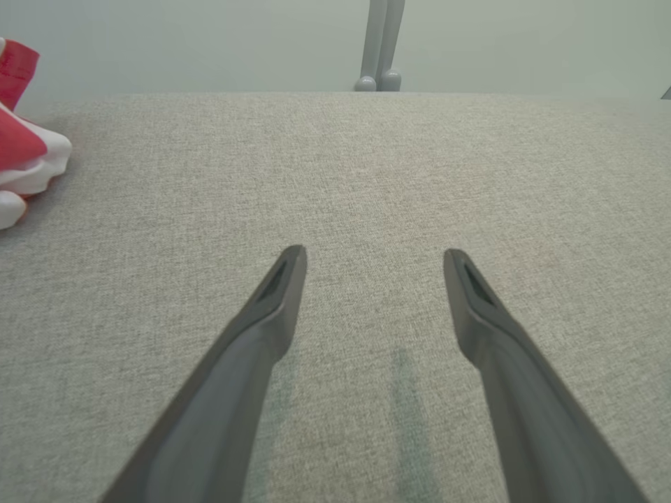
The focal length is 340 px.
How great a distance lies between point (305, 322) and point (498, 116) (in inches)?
10.03

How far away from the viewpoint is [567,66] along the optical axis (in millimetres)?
674

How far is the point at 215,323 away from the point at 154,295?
0.031m

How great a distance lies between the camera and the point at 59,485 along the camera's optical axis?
4.40 inches

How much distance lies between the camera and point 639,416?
13.6cm

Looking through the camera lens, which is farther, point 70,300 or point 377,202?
point 377,202

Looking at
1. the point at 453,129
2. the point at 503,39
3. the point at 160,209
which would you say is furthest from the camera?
the point at 503,39

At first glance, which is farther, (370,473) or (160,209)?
(160,209)

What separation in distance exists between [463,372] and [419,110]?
0.219 m

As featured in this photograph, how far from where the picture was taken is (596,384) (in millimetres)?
142

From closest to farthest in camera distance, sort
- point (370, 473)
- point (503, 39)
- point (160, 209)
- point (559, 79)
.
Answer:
point (370, 473) < point (160, 209) < point (503, 39) < point (559, 79)

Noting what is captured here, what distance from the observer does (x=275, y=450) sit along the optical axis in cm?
12.2

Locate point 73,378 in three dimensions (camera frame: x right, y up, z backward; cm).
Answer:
(-9.7, -4.7, -13.1)

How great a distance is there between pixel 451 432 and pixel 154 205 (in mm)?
176

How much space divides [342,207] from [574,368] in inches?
5.43

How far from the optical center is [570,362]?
0.484ft

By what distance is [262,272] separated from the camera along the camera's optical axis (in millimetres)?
163

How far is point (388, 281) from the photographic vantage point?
0.165 metres

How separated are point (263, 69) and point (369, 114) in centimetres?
32.9

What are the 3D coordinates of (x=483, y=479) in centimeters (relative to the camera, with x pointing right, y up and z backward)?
(5.4, -8.3, -12.1)

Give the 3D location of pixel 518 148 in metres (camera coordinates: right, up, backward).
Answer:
(0.141, 0.080, -0.252)

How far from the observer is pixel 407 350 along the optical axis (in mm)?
146

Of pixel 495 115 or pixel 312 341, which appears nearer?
pixel 312 341
